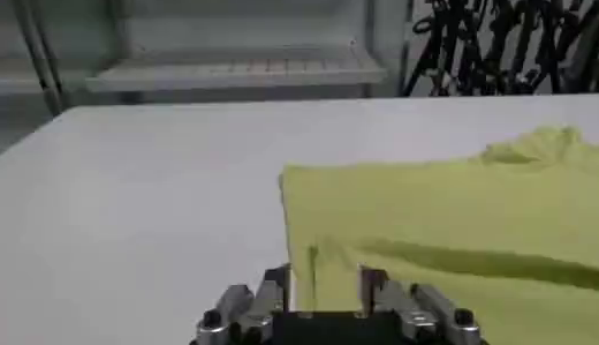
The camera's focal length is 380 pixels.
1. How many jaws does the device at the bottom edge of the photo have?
Two jaws
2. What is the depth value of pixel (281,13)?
140.0 centimetres.
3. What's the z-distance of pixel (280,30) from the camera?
142.6 centimetres.
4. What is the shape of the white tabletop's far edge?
The far edge of the tabletop is essentially straight.
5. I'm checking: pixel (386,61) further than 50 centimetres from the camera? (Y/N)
Y.
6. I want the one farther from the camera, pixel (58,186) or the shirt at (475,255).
Pixel (58,186).
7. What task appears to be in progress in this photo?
A gripper appears to be handling or folding a piece of cloth on a table.
